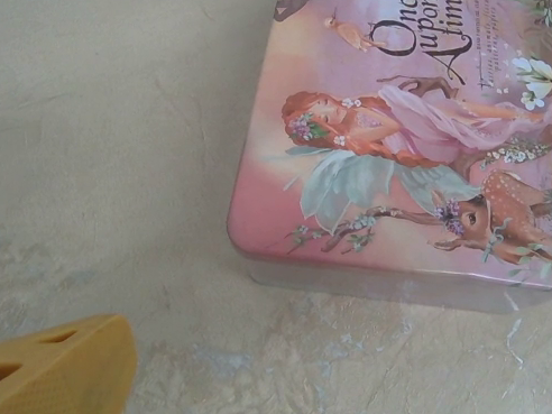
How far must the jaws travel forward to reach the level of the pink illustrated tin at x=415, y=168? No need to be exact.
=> ~13 cm
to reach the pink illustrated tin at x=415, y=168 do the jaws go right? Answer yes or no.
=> yes
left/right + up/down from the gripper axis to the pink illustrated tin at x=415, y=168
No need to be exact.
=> 3 cm to the right, 2 cm down
